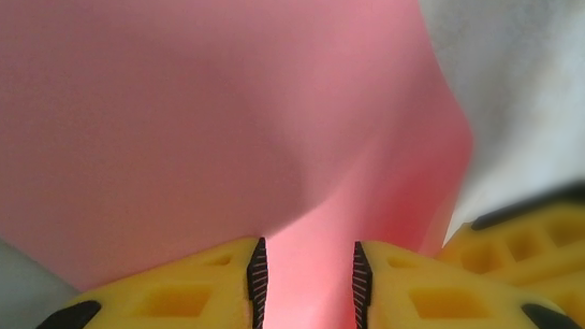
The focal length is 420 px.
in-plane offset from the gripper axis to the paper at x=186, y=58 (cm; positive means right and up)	-2.2, +4.7
